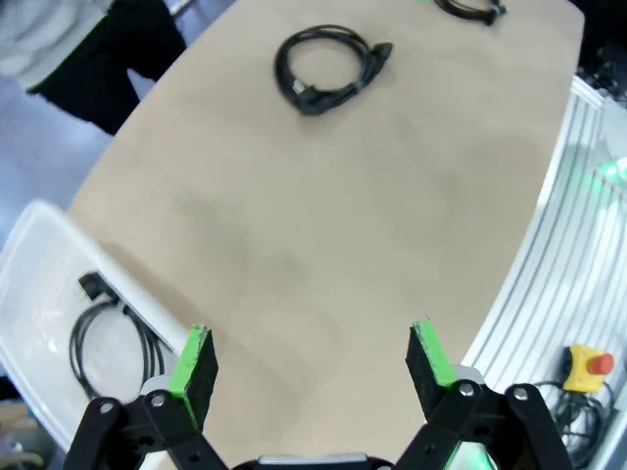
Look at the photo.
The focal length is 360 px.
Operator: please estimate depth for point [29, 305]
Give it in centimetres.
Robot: 41.1
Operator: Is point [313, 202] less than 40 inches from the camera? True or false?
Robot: True.
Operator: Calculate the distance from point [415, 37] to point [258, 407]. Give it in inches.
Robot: 23.2
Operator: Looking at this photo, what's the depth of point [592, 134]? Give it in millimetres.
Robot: 592
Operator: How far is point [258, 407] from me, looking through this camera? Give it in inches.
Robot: 15.8
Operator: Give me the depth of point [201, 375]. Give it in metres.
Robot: 0.118
